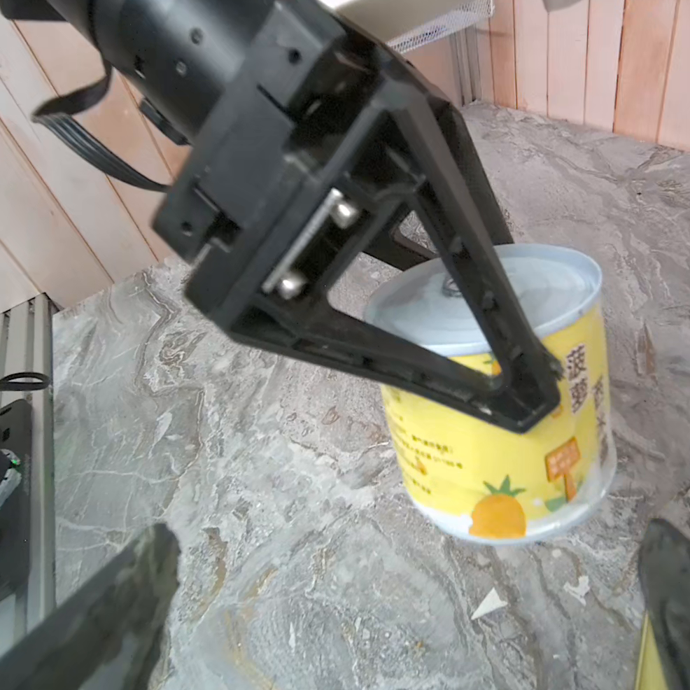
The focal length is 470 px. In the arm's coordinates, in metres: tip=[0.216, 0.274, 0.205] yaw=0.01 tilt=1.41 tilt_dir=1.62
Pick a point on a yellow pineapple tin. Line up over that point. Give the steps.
Yellow pineapple tin: at (497, 450)
Going straight down, the gripper lands: below the picture
Offset right in the picture: about 0.023 m
Offset up in the picture: about 0.031 m
Picture right, in the arm's axes = (cos(yaw), sin(yaw)) = (cos(0.01), sin(0.01)) = (1.000, 0.010)
Picture up, in the arm's axes = (-sin(yaw), cos(yaw)) = (-0.010, 1.000)
Move = offset right * picture right + offset up * picture up = 0.023 * (1.000, 0.010) + 0.031 * (-0.010, 1.000) = (0.023, 0.031) m
Target = tip + move = (0.216, 0.274) + (0.023, 0.031) = (0.239, 0.305) m
Distance to move = sqrt(0.023^2 + 0.031^2) = 0.039 m
Lined up before the move (within 0.02 m)? 0.039 >= 0.02, so no
